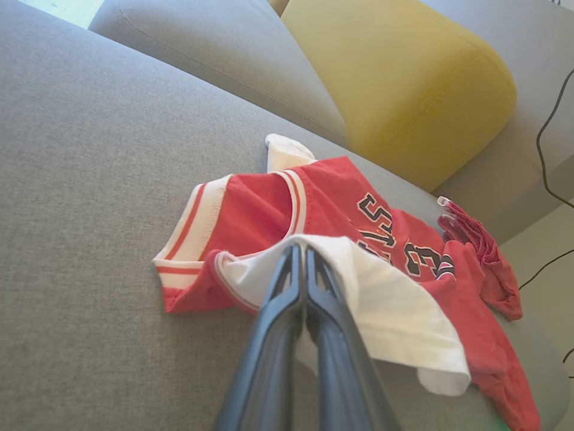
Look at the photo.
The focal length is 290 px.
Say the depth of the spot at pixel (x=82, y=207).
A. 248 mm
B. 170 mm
B
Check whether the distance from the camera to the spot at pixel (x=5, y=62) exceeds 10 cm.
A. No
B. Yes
B
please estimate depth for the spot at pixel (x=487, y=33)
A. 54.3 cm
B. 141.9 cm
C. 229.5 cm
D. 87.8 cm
D
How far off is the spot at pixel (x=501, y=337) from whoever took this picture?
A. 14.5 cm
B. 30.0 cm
B
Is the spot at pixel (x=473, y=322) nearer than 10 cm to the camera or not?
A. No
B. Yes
A
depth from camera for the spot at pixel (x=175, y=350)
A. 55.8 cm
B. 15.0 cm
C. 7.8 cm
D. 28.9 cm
B
